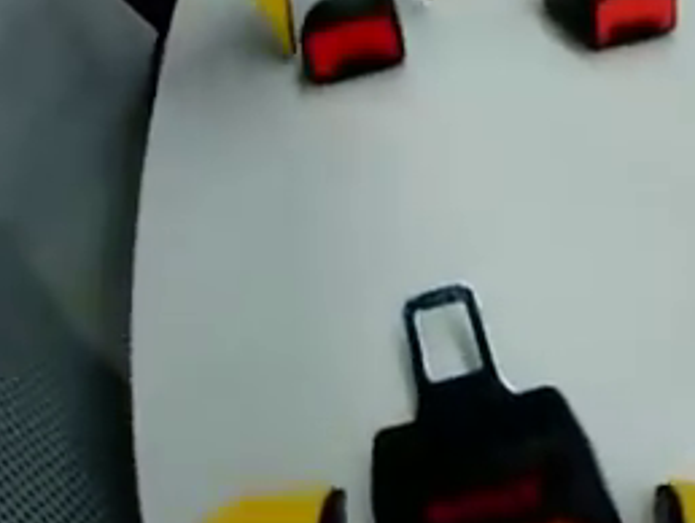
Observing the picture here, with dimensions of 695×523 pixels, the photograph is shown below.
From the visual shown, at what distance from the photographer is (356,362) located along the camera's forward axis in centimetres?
16.4

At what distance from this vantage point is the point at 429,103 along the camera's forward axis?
24.1cm

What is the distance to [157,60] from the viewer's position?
0.407 m

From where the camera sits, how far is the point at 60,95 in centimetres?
30.1

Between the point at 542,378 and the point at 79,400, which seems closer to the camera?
the point at 542,378

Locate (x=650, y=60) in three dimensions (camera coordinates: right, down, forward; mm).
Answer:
(136, -94, 223)

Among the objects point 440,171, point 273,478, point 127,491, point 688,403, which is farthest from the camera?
point 440,171

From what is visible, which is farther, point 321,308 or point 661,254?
point 321,308

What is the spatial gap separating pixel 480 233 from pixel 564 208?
30mm

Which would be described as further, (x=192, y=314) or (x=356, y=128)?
(x=356, y=128)

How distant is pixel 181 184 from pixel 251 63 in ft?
0.353

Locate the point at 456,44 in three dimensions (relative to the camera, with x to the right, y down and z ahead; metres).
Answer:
(0.053, -0.111, 0.271)

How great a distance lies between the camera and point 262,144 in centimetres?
25.6

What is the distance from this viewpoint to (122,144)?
0.332 meters

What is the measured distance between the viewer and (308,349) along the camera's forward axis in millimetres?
172

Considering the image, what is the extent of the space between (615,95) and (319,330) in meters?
0.154

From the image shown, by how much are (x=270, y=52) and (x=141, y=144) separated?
103mm

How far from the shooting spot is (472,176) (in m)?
0.201

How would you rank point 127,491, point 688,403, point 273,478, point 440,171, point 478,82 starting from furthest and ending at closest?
point 478,82, point 440,171, point 127,491, point 273,478, point 688,403

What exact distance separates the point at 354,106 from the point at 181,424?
159mm

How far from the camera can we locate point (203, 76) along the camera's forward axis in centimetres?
33.0

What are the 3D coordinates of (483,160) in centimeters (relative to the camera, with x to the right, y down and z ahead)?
(5.0, -3.8, 20.6)

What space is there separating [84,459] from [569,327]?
0.554ft
